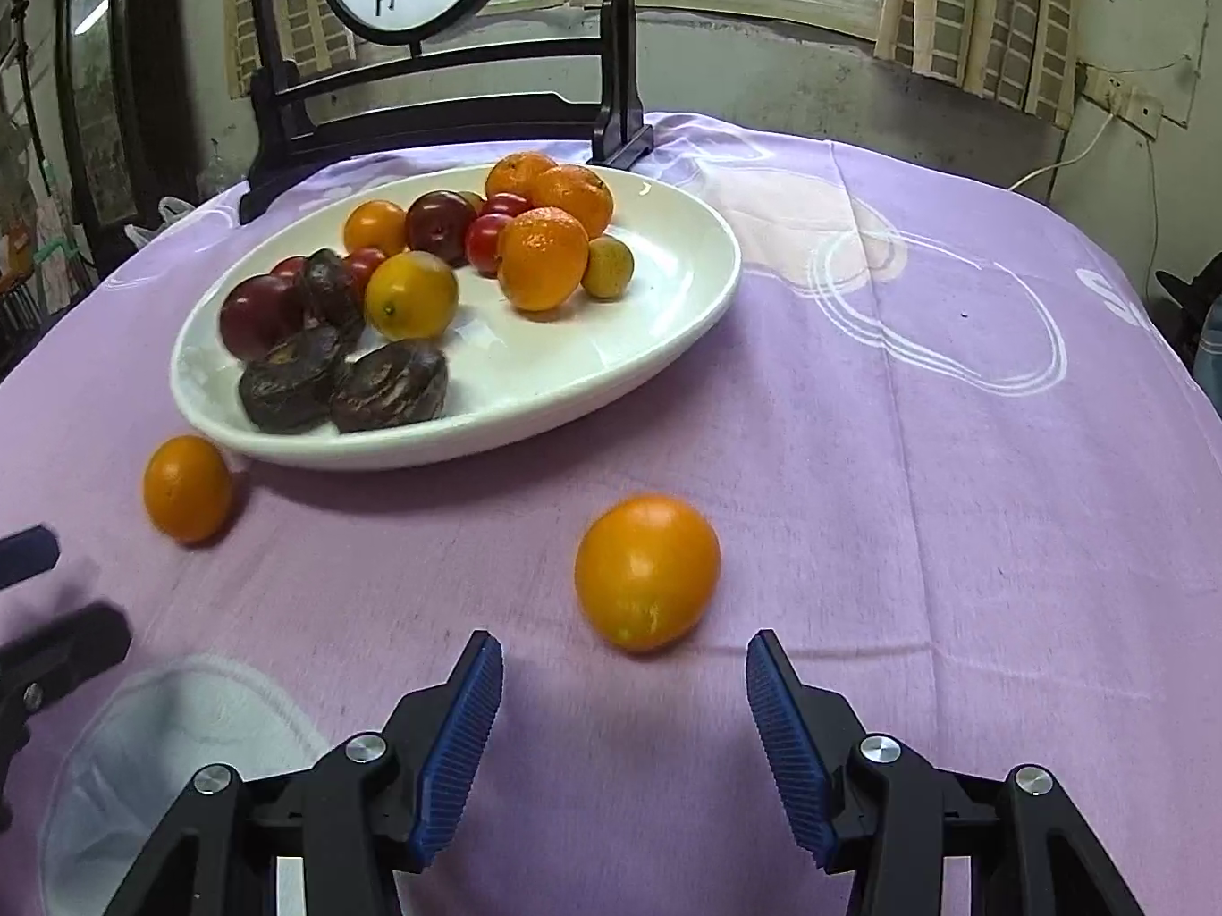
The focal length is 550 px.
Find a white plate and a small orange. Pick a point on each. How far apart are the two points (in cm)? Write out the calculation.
White plate: pixel (521, 376), depth ≈ 19.3 cm
Small orange: pixel (650, 558), depth ≈ 12.2 cm
Difference in the image plane ≈ 7.2 cm
Depth difference = 19.3 - 12.2 = 7.1 cm
Total distance = √(difference in the image plane² + depth difference²) = √(7.2² + 7.1²) = 10.1 cm
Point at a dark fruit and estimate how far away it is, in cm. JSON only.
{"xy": [263, 312], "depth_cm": 17.9}
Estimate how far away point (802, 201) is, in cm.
29.7
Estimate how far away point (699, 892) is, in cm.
9.8
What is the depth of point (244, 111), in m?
0.868
